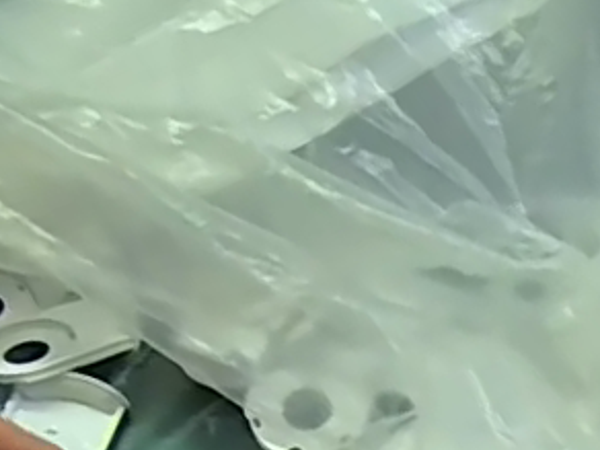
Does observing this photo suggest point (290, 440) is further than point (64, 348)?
No

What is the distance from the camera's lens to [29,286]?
1.959 feet

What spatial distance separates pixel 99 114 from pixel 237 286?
0.345 feet

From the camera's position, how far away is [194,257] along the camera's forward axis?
1.743ft

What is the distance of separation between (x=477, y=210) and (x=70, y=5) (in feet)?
0.844

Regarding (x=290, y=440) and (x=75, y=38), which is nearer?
(x=290, y=440)

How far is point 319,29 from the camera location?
1.793 feet

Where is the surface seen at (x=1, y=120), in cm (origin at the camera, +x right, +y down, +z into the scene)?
(-13.7, -4.8, 52.5)

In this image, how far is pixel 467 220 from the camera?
1.687 ft

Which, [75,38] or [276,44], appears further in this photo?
[75,38]

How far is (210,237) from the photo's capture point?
1.701 ft

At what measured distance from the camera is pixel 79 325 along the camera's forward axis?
572mm

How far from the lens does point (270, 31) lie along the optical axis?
554 mm

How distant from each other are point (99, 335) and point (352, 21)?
0.645ft

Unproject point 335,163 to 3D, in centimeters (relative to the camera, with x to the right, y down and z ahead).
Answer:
(1.7, -2.9, 53.4)

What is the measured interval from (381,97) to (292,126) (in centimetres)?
4.7

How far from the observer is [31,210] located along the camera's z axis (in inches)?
21.19

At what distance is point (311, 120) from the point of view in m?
0.559

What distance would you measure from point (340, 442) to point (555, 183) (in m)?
0.158

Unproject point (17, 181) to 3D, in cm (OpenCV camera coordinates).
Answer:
(-13.2, -2.0, 53.3)

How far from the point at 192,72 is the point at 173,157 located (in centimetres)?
5.0
